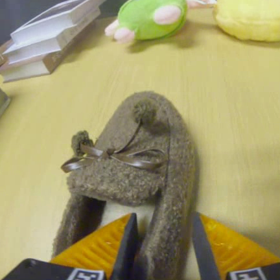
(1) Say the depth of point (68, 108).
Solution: Around 31.0 centimetres.
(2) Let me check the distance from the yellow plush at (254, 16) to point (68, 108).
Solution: Approximately 36.5 centimetres.
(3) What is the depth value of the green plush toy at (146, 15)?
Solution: Somewhere near 31.7 centimetres.
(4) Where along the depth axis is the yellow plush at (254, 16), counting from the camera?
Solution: About 27.5 centimetres from the camera.
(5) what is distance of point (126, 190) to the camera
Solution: Looks like 14.0 centimetres.
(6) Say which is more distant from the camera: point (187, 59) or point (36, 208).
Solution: Point (187, 59) is more distant.
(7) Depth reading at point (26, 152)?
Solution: 27.7 centimetres or so.
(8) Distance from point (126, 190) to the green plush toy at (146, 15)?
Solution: Close to 34.2 centimetres.
